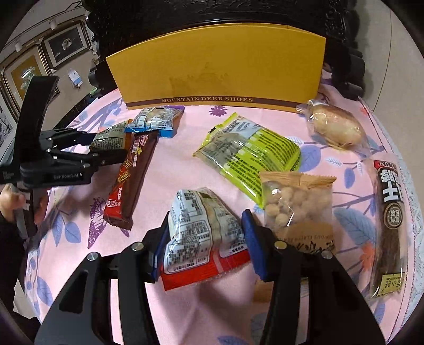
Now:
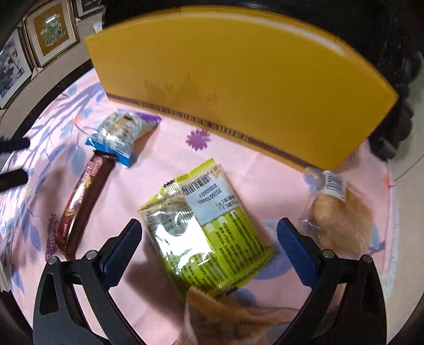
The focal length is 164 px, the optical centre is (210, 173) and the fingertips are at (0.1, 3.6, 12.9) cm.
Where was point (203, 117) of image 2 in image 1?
[218, 94]
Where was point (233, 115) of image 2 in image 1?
[241, 85]
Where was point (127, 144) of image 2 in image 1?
[168, 120]
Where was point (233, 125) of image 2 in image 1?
[241, 93]
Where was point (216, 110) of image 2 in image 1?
[228, 85]
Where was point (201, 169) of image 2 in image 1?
[230, 119]
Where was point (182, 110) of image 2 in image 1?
[202, 93]
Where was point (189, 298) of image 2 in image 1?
[263, 177]
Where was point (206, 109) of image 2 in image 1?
[221, 86]
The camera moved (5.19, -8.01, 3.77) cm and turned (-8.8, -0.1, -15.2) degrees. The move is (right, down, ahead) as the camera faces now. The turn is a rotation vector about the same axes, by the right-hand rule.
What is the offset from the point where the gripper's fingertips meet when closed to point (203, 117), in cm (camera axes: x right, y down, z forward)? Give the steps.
In image 1: (218, 94)
Lens distortion: too large to triangulate
Estimated depth ≈ 15.5 cm
Right of the camera ≈ -0.7 cm
Down from the camera ≈ -5.5 cm
From the fingertips = (right, down, depth) − fingertips = (-0.7, -5.5, 15.5) − (0.1, 3.6, 12.9) = (-0.8, -9.1, 2.6) cm
Between the fingers? no
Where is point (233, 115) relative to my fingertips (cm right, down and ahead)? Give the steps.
In image 1: (241, 85)
Lens distortion: too large to triangulate
Estimated depth ≈ 13.5 cm
Right of the camera ≈ 2.0 cm
Down from the camera ≈ -5.0 cm
From the fingertips = (right, down, depth) − fingertips = (2.0, -5.0, 13.5) − (0.1, 3.6, 12.9) = (1.9, -8.6, 0.6) cm
Between the fingers? no
